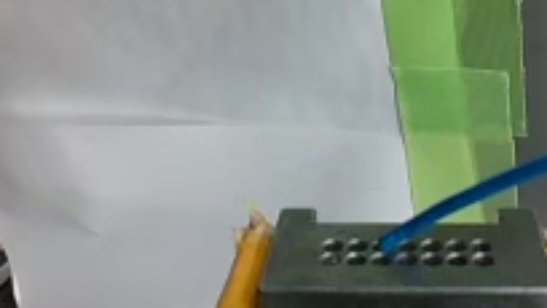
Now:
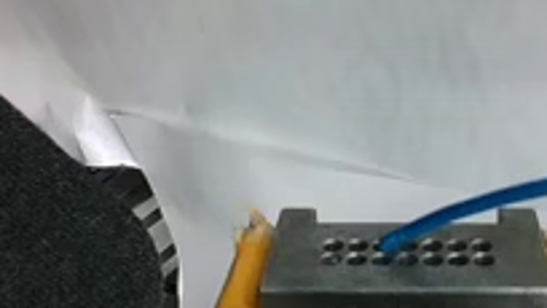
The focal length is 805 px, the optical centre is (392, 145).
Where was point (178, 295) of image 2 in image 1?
[15, 303]
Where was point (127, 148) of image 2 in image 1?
out of view
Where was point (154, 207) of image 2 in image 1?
out of view
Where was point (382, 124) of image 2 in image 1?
[185, 66]
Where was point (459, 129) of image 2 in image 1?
[263, 57]
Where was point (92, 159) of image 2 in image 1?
out of view
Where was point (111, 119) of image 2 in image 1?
out of view
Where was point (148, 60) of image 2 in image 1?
out of view
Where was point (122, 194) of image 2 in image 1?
out of view
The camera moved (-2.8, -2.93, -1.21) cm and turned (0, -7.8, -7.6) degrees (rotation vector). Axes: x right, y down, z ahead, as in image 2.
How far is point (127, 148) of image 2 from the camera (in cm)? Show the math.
In image 1: out of view, so can't triangulate
Depth: about 45.3 cm
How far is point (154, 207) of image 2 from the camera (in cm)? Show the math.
In image 1: out of view, so can't triangulate
Depth: about 50.2 cm
